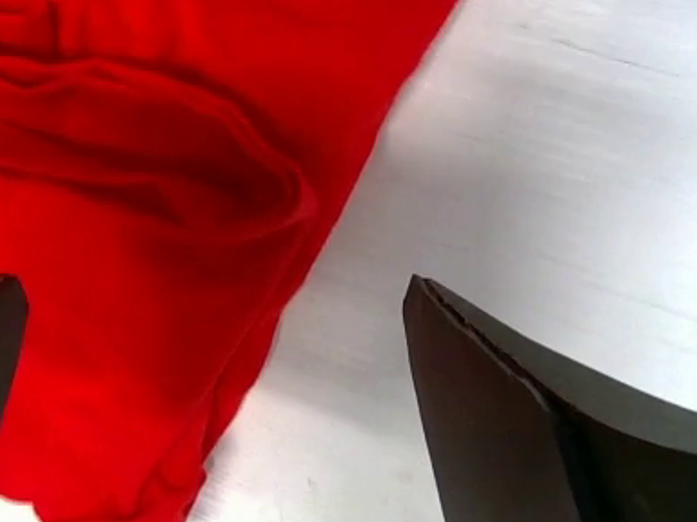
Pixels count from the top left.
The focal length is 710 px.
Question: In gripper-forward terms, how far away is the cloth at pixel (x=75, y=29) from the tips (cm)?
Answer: 7.6 centimeters forward.

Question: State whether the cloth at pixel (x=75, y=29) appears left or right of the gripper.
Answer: Pretty sure it's left.

